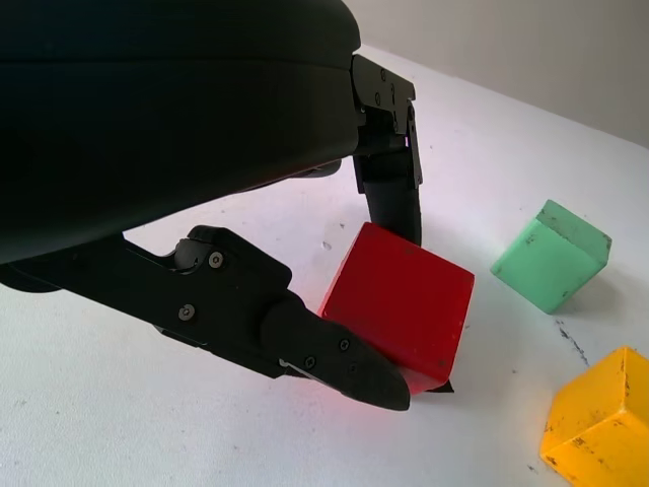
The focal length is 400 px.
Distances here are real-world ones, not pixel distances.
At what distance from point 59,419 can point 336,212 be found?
0.540ft

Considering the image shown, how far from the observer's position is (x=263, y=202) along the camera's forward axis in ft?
0.732

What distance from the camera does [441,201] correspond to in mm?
289

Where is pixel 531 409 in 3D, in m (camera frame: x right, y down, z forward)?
(0.092, 0.075, 0.174)

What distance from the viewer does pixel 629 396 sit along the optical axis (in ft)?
0.447

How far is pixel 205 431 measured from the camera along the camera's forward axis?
0.406ft

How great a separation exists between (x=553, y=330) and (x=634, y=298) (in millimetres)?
112

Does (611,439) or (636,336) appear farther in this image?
(636,336)

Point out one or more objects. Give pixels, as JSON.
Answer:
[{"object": "red block", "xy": [401, 298]}]

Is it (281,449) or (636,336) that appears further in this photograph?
(636,336)

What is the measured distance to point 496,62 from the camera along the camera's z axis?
55.6 centimetres

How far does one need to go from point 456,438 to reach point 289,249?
111 millimetres

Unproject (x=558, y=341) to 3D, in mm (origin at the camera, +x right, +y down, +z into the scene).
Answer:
(128, 56, 216)

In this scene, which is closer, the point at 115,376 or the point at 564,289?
the point at 115,376

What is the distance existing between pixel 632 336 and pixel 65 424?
297 millimetres

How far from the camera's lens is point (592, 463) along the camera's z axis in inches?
5.59

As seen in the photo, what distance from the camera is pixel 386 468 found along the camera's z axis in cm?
13.3

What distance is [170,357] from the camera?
0.137 metres
